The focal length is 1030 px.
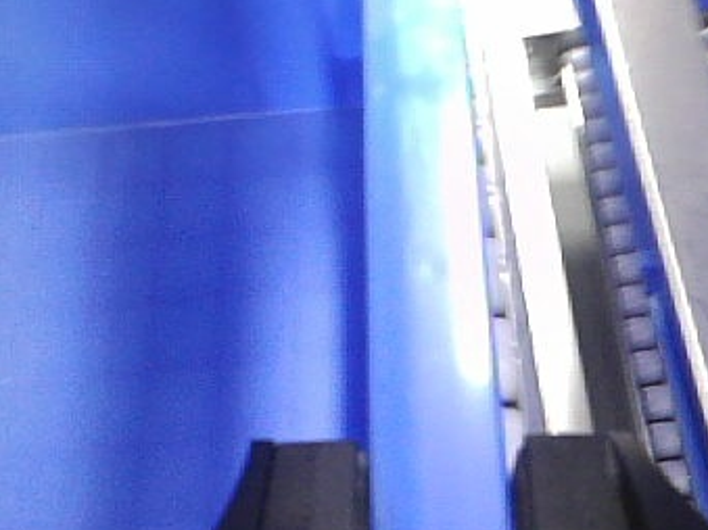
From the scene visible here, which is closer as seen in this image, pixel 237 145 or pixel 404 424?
pixel 404 424

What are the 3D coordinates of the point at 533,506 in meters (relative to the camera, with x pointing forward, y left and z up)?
(0.101, -0.018, -0.024)

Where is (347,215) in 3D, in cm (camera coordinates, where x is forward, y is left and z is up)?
(32.6, 0.2, 1.5)

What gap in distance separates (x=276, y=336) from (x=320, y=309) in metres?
0.015

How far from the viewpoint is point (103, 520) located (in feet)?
0.958

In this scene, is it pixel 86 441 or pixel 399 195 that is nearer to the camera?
pixel 399 195

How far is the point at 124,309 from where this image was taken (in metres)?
0.319

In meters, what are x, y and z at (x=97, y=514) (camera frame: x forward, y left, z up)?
(0.293, 0.070, -0.068)

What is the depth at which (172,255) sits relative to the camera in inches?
12.76

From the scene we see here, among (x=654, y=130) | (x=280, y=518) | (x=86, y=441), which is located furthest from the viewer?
(x=654, y=130)

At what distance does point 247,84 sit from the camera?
327 millimetres

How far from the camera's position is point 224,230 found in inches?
12.81

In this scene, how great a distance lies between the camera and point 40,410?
310 mm

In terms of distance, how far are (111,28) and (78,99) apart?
0.129ft

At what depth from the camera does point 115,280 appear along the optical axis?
1.060 feet

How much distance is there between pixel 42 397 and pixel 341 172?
11.2 cm

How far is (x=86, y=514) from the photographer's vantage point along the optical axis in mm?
294

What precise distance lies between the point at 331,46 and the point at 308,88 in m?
0.023

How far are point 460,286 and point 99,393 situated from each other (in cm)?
20.1

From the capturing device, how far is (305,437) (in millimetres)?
294

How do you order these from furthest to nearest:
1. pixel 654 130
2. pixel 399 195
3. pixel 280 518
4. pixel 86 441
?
pixel 654 130, pixel 86 441, pixel 399 195, pixel 280 518

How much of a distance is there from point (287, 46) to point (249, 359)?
9.4cm

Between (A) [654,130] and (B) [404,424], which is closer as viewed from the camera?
(B) [404,424]
